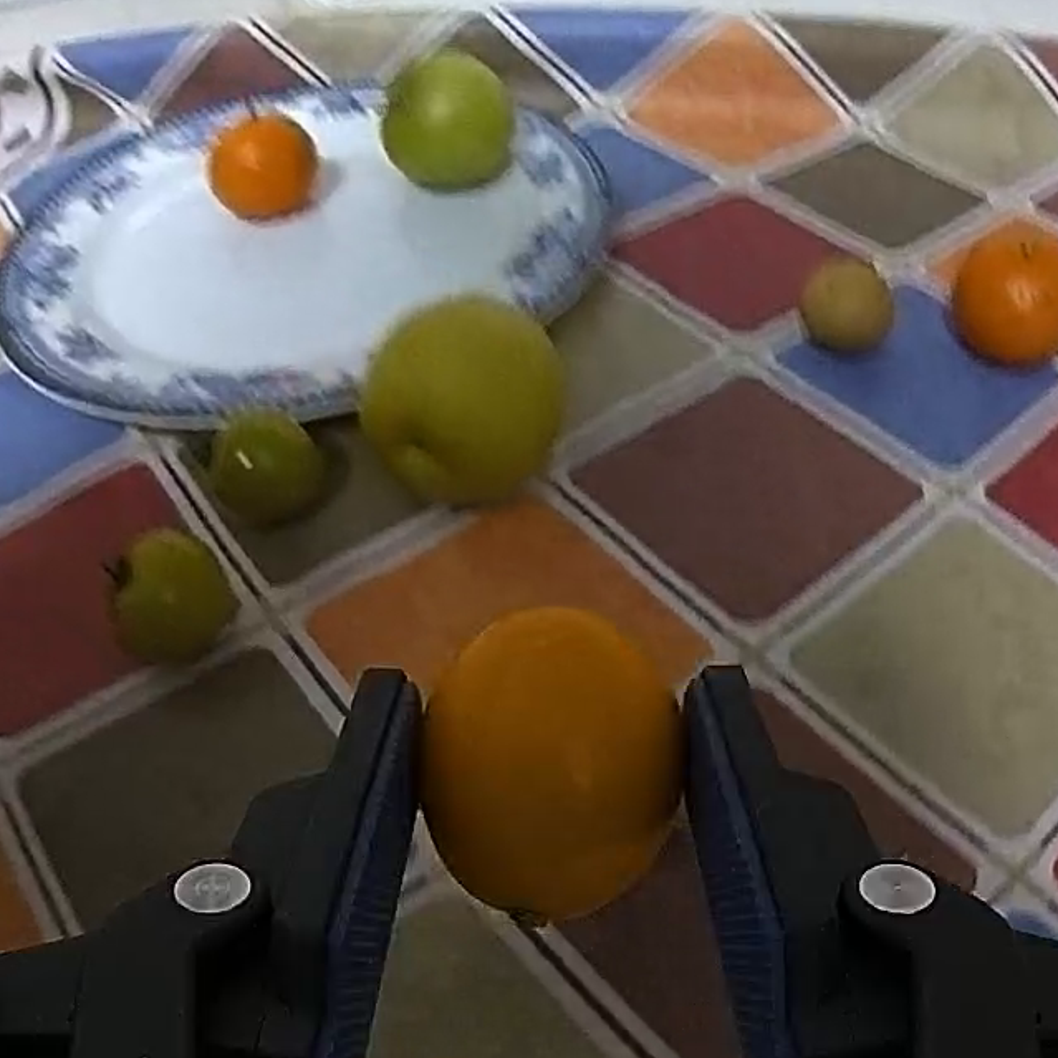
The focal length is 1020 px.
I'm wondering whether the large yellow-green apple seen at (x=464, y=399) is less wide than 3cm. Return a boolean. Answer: False
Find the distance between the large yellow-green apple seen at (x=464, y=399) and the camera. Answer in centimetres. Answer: Around 22.8cm
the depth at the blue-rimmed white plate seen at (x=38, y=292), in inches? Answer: Around 12.5in
